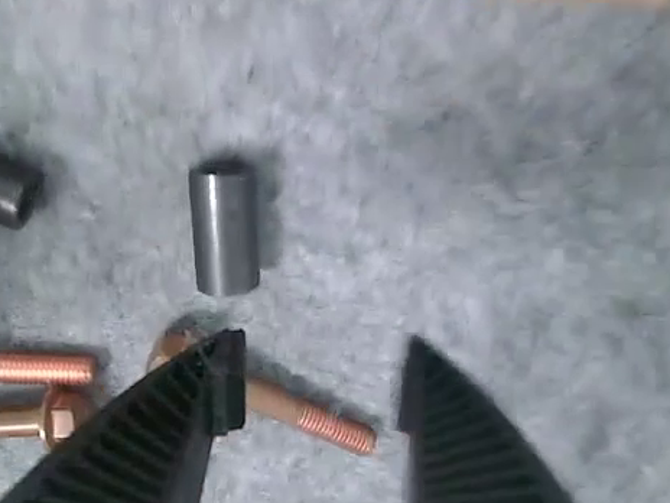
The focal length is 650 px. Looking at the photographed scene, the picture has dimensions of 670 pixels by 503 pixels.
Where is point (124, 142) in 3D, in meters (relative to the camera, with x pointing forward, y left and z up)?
(0.176, 0.058, 0.030)

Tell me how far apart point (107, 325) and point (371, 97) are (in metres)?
0.103

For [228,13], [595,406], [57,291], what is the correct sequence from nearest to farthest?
[228,13]
[57,291]
[595,406]

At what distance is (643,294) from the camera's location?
0.200 m

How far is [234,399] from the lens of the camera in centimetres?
11.5

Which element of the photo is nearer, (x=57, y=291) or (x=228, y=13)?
(x=228, y=13)

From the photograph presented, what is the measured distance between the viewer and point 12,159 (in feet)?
0.573

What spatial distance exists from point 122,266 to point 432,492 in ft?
0.418

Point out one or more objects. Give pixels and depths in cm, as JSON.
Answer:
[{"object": "bolt", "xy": [308, 421], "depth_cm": 19.9}, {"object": "sleeve", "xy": [224, 227], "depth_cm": 16.9}]

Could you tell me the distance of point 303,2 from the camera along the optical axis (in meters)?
0.167

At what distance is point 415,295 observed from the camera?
19.6cm

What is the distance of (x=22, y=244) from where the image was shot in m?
0.184

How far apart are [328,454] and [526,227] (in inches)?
3.79

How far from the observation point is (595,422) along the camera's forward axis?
21.5 cm

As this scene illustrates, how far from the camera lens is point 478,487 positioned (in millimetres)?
89

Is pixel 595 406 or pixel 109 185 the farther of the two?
pixel 595 406

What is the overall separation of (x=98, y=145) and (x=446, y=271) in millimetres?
105

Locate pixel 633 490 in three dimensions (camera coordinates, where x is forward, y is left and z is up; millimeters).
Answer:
(226, -100, -80)
